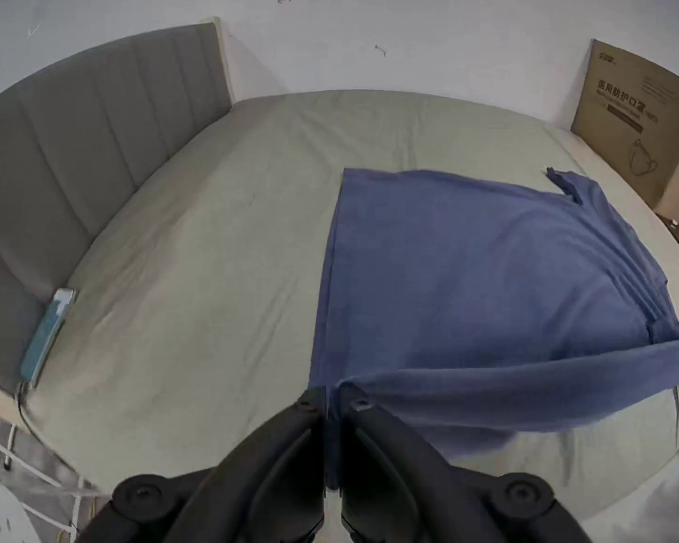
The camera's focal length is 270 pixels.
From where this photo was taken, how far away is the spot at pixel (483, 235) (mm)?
320 millimeters

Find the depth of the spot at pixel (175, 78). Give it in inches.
19.8 inches

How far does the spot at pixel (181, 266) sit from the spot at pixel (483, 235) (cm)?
39.5 centimeters

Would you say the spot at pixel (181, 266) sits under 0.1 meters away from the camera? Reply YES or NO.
NO

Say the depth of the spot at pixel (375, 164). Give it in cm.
44.0 centimeters

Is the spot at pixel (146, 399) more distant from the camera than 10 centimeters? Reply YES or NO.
YES

